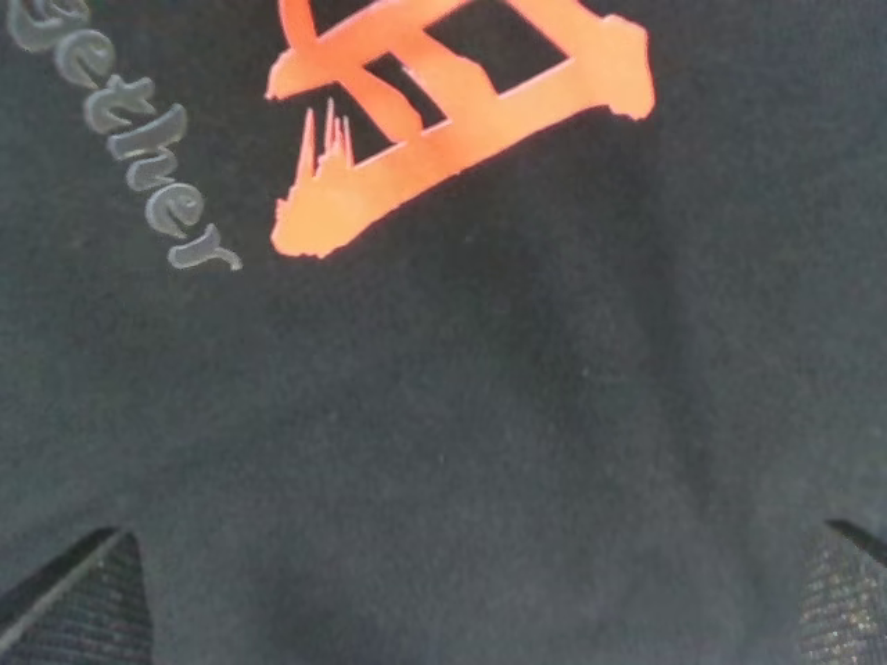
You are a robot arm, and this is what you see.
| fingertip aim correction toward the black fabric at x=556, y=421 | Right by 1.5 centimetres, up by 0.6 centimetres |
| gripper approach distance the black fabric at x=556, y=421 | 2.8 centimetres |
